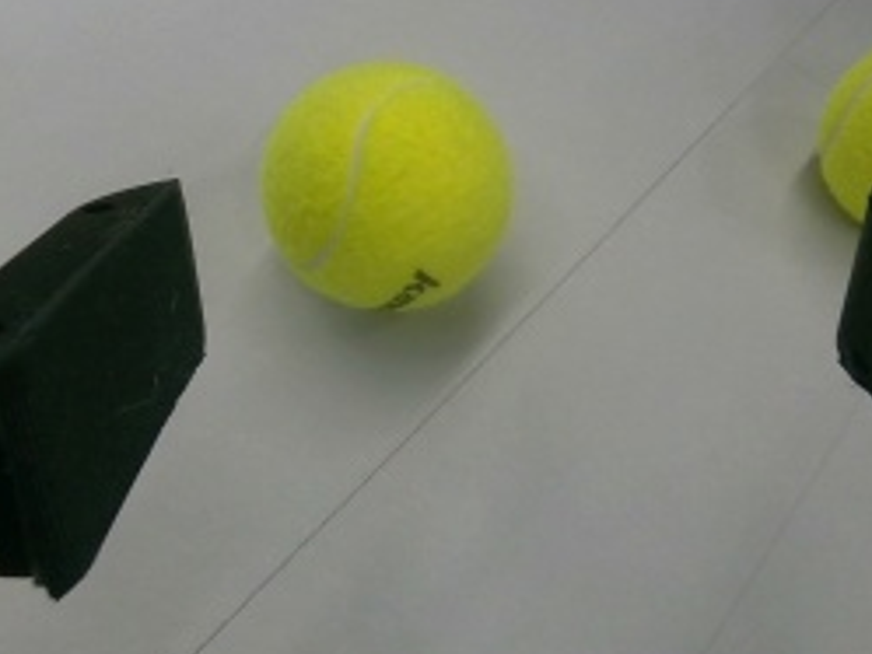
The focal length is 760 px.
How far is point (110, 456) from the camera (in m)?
0.077
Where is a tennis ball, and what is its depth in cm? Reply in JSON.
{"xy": [386, 173], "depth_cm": 17.5}
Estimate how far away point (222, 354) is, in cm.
21.1
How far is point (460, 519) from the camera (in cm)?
19.8
